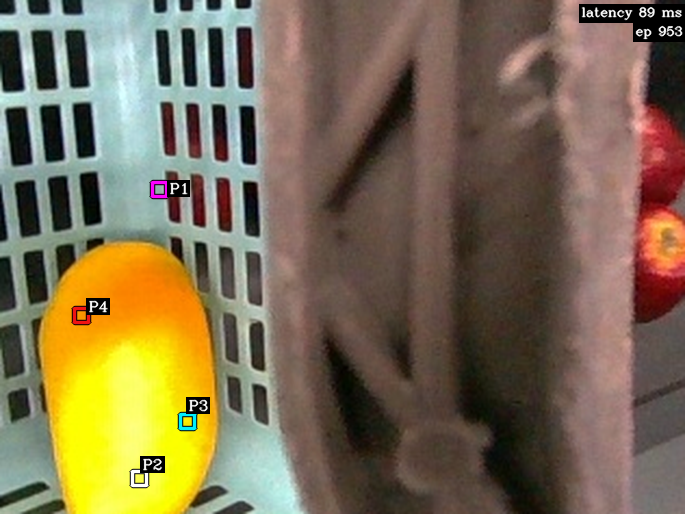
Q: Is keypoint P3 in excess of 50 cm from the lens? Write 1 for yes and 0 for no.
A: 0
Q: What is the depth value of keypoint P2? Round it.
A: Roughly 29 cm.
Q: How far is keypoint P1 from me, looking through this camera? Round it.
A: Roughly 33 cm.
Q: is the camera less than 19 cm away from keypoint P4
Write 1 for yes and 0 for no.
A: 0
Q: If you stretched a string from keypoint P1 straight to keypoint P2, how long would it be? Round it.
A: Roughly 11 cm.
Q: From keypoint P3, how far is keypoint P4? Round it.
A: Roughly 5 cm.
